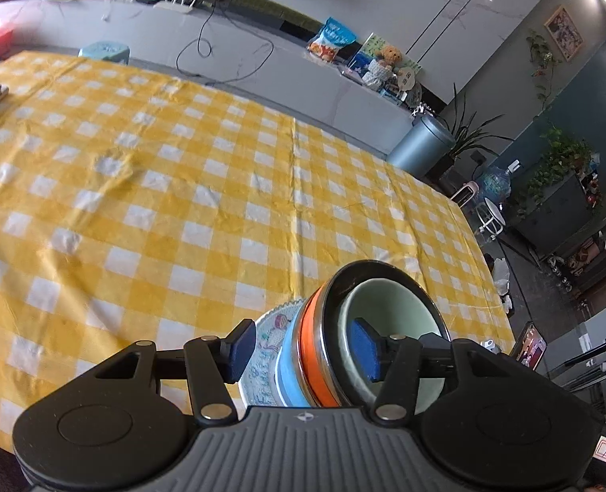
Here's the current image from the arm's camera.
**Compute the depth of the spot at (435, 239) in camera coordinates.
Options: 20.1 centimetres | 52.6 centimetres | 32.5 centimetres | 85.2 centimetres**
52.6 centimetres

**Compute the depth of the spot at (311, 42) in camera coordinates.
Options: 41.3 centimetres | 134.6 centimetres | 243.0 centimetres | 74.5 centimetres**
134.6 centimetres

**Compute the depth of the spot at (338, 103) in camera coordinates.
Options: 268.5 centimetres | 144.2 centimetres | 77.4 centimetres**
144.2 centimetres

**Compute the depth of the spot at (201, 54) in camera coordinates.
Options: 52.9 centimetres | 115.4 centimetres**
115.4 centimetres

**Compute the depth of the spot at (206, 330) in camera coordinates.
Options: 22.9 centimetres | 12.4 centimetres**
22.9 centimetres

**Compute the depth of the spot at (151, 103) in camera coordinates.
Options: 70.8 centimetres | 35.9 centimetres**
35.9 centimetres

